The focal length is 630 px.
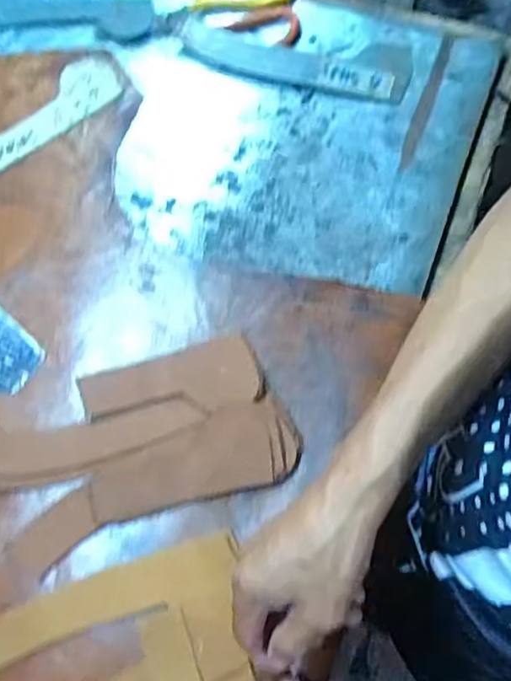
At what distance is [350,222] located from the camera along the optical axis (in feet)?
1.738

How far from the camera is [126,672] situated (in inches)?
16.16

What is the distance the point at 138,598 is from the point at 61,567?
61mm

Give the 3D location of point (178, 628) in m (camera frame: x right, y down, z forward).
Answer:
(-0.053, 0.198, 0.418)

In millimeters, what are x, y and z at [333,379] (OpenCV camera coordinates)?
(59, 31, 480)

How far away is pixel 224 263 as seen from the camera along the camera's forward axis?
1.716 feet

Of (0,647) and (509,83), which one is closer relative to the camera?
(0,647)

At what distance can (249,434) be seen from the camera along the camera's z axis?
1.493 feet

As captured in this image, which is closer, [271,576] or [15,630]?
[271,576]

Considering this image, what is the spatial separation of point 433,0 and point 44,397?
851mm

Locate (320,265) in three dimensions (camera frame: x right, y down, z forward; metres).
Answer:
(0.053, -0.059, 0.518)

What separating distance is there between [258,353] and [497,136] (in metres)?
0.285

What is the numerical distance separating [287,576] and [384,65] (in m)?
0.441

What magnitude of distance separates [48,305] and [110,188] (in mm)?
117

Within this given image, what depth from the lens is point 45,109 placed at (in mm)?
580

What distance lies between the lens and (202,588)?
0.428 metres

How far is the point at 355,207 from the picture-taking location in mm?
533

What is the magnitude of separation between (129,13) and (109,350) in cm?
33.4

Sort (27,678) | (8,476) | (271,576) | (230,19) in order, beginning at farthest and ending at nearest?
(230,19), (8,476), (27,678), (271,576)

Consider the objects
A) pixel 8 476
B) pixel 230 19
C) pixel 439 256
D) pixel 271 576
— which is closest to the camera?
pixel 271 576

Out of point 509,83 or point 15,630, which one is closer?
point 15,630

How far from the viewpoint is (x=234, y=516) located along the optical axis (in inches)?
17.46

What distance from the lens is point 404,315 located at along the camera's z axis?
49.2 centimetres
